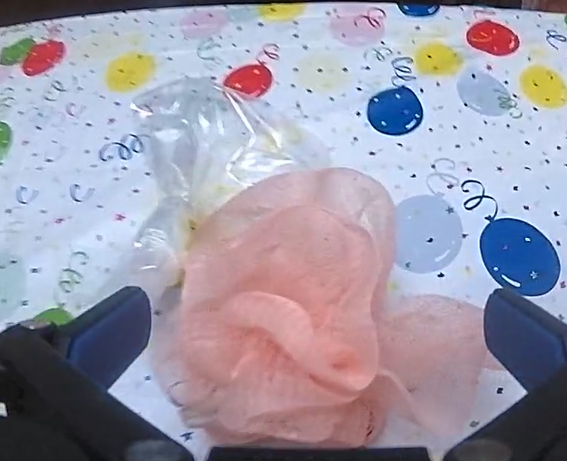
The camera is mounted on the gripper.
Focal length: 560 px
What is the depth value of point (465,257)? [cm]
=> 28.5 cm
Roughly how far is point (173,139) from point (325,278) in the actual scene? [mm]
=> 202 mm
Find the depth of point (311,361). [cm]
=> 16.6 cm
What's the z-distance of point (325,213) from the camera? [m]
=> 0.193 m
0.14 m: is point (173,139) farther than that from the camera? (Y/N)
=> Y
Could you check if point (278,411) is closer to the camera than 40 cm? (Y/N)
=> Y
